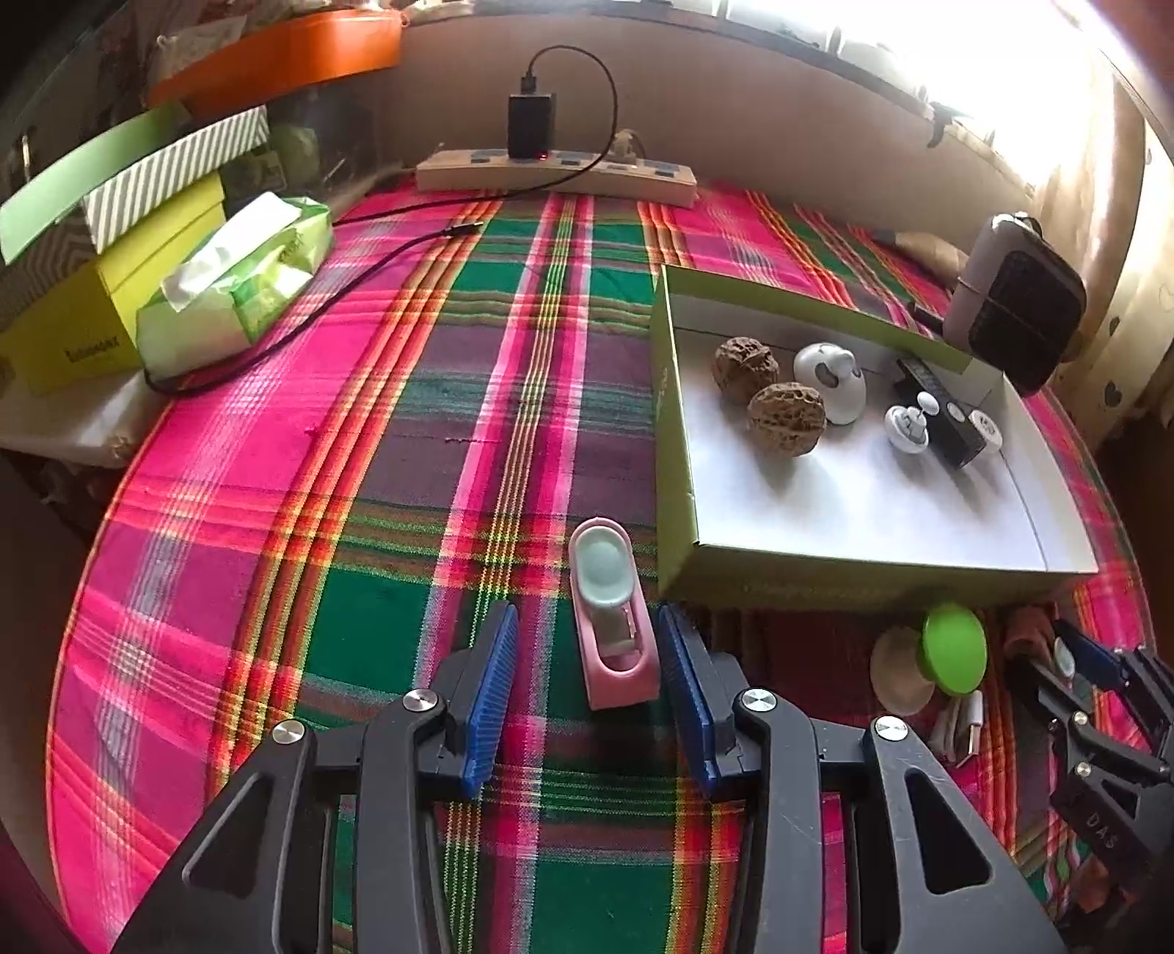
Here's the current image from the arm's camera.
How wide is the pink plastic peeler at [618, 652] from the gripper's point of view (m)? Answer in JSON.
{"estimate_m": 0.018}
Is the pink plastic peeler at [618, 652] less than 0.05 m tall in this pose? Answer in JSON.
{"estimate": true}
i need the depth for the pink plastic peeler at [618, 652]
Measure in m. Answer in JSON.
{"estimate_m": 0.109}
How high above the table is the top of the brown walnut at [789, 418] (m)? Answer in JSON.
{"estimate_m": 0.031}
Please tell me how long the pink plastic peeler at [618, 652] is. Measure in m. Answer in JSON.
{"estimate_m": 0.050}
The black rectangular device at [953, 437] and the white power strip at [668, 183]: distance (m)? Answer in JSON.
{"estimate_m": 0.303}
